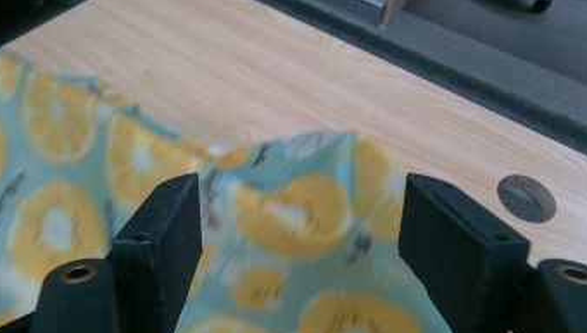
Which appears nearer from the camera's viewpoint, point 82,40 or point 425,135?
point 425,135

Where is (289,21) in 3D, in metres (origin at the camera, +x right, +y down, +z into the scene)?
(-0.006, -0.179, 0.468)

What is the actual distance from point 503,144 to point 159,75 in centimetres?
35.9

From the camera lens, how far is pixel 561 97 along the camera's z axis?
1280 mm

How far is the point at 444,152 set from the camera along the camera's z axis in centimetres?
36.7

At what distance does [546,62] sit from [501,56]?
15.3 centimetres

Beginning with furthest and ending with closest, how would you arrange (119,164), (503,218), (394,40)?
(394,40), (503,218), (119,164)

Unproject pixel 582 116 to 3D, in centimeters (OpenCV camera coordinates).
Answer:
(91.0, -15.7, 123.9)

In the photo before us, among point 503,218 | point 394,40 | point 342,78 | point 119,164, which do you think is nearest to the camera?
point 119,164

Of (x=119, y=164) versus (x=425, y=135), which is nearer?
(x=119, y=164)

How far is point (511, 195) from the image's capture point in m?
0.344

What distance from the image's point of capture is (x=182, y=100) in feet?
1.254

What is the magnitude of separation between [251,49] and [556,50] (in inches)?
56.07

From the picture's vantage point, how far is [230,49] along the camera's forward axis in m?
0.433

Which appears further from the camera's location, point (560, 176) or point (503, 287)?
point (560, 176)

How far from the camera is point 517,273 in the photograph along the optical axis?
0.236 ft

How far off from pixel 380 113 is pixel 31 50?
39.6 centimetres

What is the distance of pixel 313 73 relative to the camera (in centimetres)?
41.8

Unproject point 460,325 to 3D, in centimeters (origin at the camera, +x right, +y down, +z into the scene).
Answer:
(3.4, 3.3, 7.9)

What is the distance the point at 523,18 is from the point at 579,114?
0.496 m

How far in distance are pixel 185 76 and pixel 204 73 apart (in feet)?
0.068

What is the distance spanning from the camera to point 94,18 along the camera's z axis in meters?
0.452

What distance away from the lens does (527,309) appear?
0.069 metres
